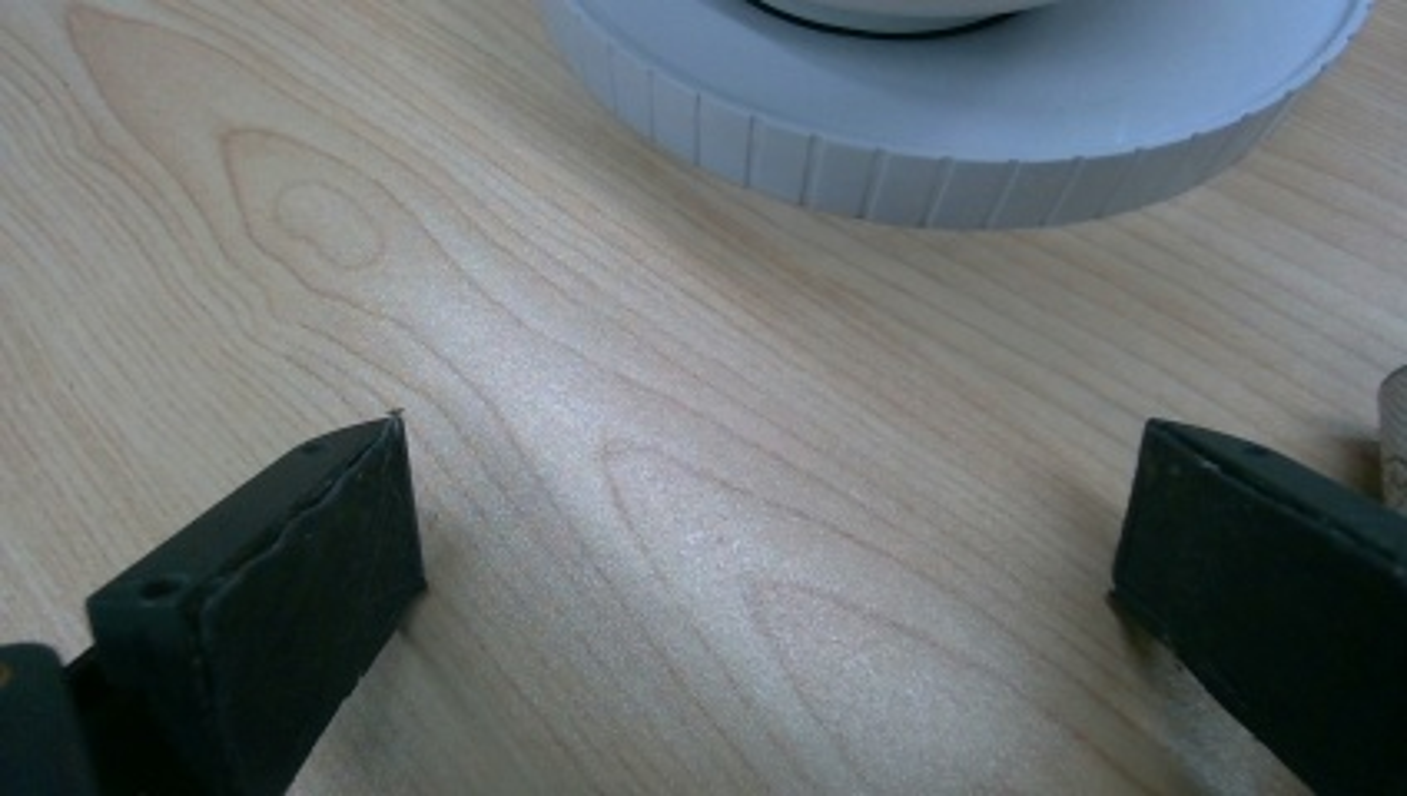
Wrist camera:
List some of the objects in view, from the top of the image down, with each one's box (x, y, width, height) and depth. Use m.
light gray round base: [541, 0, 829, 229]; 0.114 m
gray cylindrical object: [1380, 368, 27, 143]; 0.097 m

